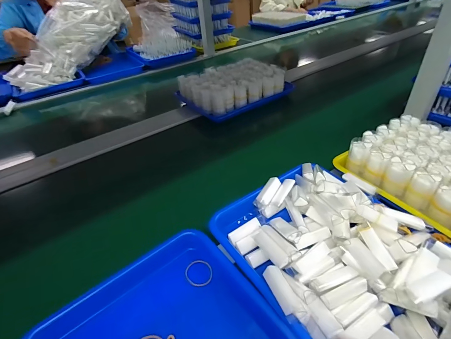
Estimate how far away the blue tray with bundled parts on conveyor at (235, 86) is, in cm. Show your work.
Endpoints: (182, 101), (285, 71)
Physical size ≈ 33.9 cm
Size in pixels = √((285 - 182)² + (101 - 71)²) = 107 px
Focal length ≈ 260 px
Depth = focal length × physical size / size in pixels = 260 × 33.9 / 107 = 82.4 cm
